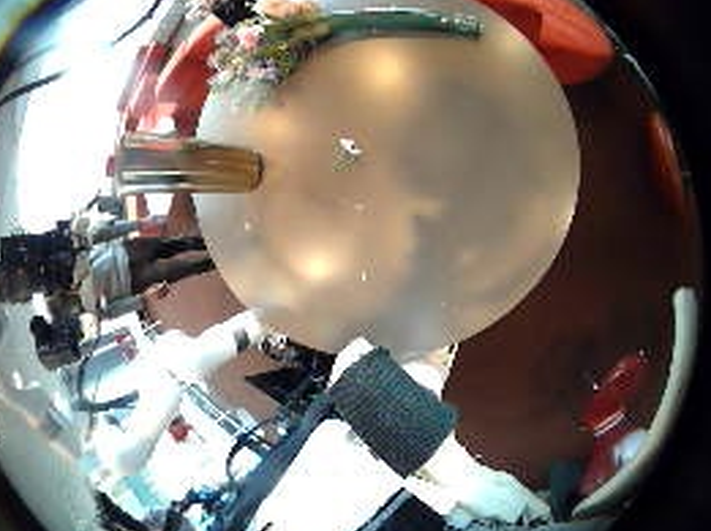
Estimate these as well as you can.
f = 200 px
I want to know how far the surface at (328, 360) is from the camera. Use a full sentence.
In this image, the depth of the surface at (328, 360) is roughly 52.6 cm.
Between the round glossy table at (401, 213) and the vase at (186, 164), how far is it? Use a full sentence.
From the vase at (186, 164) to the round glossy table at (401, 213) it is 36.3 cm.
In this picture, how far from the camera is the round glossy table at (401, 213)? Use a full sentence.
In camera coordinates, the round glossy table at (401, 213) has a depth of 32.3 cm.
What depth does the camera see the surface at (301, 306) at? Use a full sentence.
The range from the camera to the surface at (301, 306) is 44.0 cm.
In terms of distance to the camera, which is greater: the surface at (431, 118) or the surface at (265, 183)? Use a full sentence.
Between the surface at (431, 118) and the surface at (265, 183), the more distant from the lens is the surface at (265, 183).
